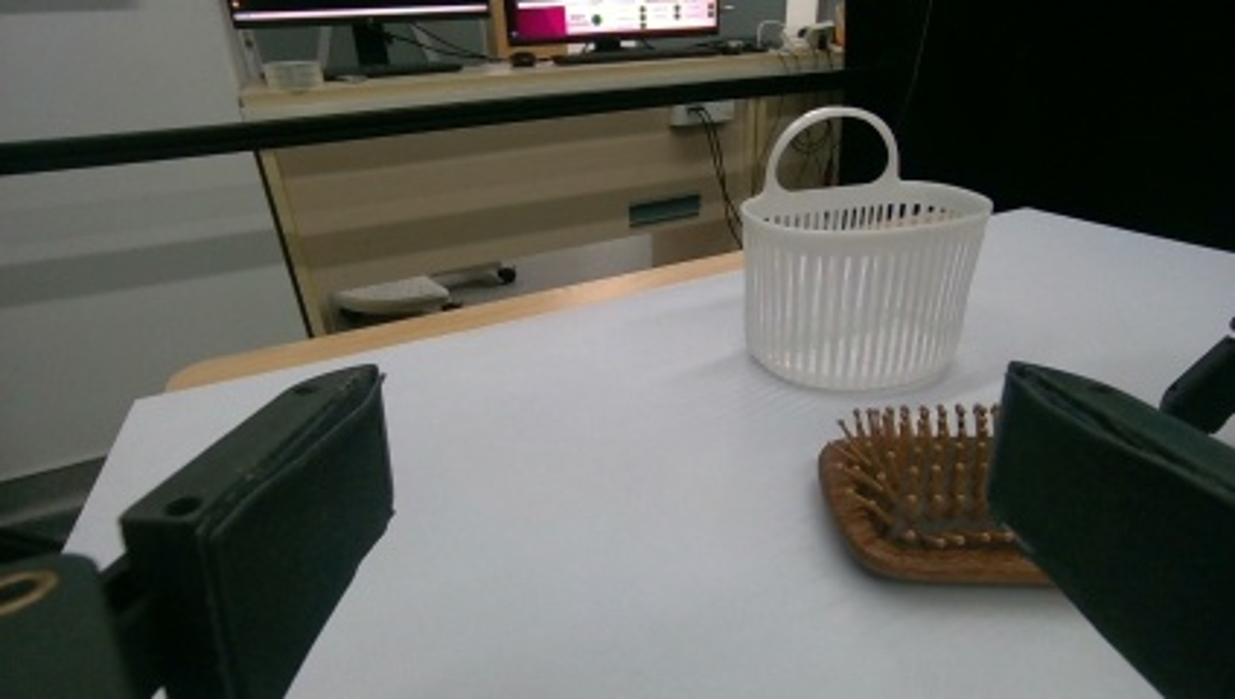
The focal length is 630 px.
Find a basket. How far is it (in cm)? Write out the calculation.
Position in the image: (863, 249)
Edges: (743, 225), (969, 281)
Size in the image = sqrt((969 - 743)**2 + (281 - 225)**2) = 233 px
Physical size ~ 12.3 cm
Depth = focal length * physical size / size in the image = 630 * 12.3 / 233 = 33.3 cm
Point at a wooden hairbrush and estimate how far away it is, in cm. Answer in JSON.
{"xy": [901, 473], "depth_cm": 25.5}
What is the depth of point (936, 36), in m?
1.352
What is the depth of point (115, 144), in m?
0.876
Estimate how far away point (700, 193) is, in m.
1.678
